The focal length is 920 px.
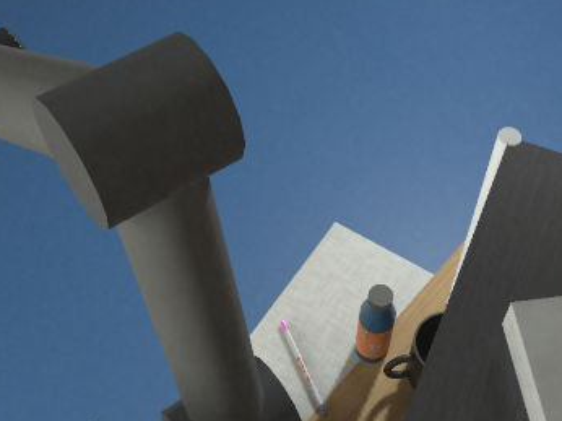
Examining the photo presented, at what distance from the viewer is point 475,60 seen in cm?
248.6

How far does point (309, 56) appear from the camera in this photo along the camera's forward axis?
8.186 feet

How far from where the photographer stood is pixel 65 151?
65.4 cm

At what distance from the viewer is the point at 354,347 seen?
1190mm

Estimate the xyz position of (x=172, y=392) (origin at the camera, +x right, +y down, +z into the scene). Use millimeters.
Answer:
(-228, 385, 1943)

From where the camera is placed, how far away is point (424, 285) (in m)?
1.247

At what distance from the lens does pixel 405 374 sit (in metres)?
1.146

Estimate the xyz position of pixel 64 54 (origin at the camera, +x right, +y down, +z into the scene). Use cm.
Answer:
(-56.9, -40.9, 249.6)

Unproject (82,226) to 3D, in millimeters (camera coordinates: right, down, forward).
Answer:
(-463, 40, 2185)

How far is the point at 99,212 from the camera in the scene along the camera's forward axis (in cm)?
65.9

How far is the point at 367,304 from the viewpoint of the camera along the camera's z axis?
42.96 inches

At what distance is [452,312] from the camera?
59.9 cm
